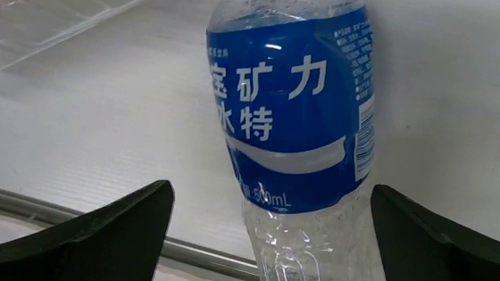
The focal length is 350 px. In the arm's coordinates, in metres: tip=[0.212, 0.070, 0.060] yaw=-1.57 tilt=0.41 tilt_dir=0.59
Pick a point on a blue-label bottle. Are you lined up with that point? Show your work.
Blue-label bottle: pixel (290, 129)
Where the gripper would land: (271, 191)
Gap right in the picture ≈ 0.010 m
Gap up in the picture ≈ 0.037 m
Picture right, in the arm's axes = (cos(yaw), sin(yaw)) = (cos(-1.57), sin(-1.57)) = (0.001, -1.000)
Picture up, in the arm's axes = (-sin(yaw), cos(yaw)) = (1.000, 0.001)
Move = gap right × picture right + gap up × picture up = 0.010 × (0.001, -1.000) + 0.037 × (1.000, 0.001) = (0.037, -0.010) m
Goal = tip + move = (0.212, 0.070) + (0.037, -0.010) = (0.249, 0.060) m
Distance to move = √(0.037² + (-0.010)²) = 0.038 m
Lined up (within 0.02 m)? 0.038 ≥ 0.02, so no
